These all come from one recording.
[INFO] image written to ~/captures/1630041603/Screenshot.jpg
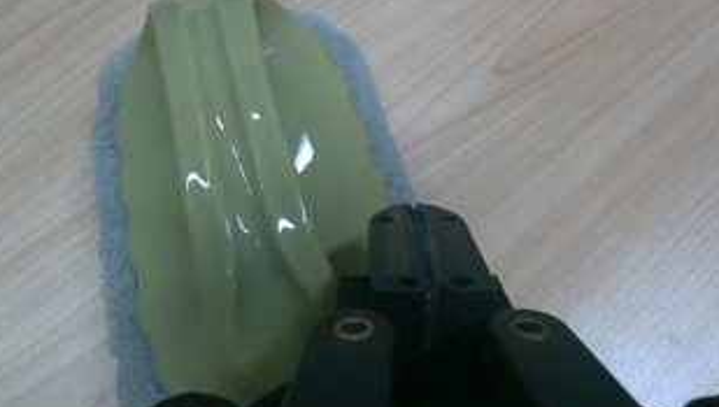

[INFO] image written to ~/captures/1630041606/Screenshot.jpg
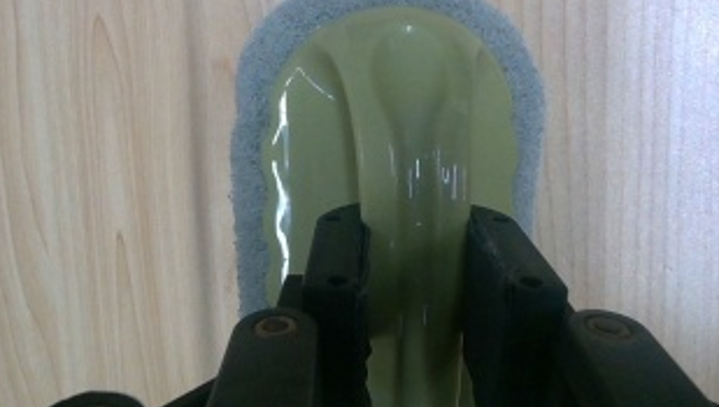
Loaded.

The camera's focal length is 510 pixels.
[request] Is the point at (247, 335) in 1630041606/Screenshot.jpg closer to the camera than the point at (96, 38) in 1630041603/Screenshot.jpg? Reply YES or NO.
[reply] YES
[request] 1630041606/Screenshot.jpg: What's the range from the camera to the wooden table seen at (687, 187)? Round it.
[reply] 7 inches
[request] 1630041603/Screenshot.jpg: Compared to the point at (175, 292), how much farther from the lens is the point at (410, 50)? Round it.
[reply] 3 inches
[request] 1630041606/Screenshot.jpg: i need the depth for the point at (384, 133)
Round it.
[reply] 4 inches
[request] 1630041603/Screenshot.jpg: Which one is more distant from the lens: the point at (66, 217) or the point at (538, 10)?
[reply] the point at (538, 10)
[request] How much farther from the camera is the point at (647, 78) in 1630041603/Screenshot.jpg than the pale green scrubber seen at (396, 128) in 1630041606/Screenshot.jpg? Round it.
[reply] 3 inches
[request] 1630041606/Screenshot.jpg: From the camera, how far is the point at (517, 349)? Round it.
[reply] 3 inches
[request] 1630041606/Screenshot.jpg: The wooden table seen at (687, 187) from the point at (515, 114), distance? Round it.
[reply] 3 inches
